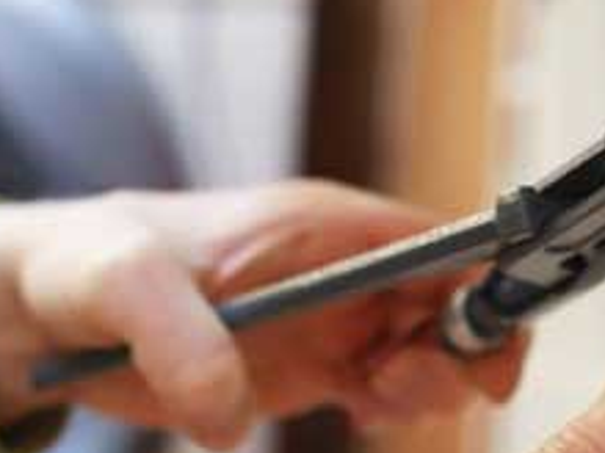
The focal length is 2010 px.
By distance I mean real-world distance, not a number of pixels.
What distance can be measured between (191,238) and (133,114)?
2.14 ft

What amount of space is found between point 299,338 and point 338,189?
0.05 metres

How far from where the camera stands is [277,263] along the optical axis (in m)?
0.60

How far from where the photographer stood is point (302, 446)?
1.32 meters

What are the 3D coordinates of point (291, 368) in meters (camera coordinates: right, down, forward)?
(0.00, 0.05, 0.64)

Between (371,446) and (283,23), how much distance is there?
279mm

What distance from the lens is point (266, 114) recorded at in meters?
1.31

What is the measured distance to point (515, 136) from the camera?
3.51 feet

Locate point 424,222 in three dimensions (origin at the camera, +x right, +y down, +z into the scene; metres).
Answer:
(0.04, 0.00, 0.59)

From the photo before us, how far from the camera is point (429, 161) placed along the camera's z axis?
128 centimetres

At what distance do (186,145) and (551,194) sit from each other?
929 mm

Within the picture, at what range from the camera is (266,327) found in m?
0.62

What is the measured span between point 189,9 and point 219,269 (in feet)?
2.33

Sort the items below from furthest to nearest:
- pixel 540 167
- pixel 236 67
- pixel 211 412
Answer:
pixel 236 67, pixel 540 167, pixel 211 412

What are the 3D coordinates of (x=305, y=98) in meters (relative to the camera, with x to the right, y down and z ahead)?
(0.00, -0.08, 1.32)

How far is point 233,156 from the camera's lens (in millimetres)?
1299

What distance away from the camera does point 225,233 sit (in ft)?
1.98

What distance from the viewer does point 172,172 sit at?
4.12 ft

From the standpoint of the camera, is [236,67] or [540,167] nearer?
[540,167]

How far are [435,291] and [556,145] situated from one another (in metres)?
0.35

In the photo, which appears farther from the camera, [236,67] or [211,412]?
[236,67]

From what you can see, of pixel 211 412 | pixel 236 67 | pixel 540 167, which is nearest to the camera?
pixel 211 412
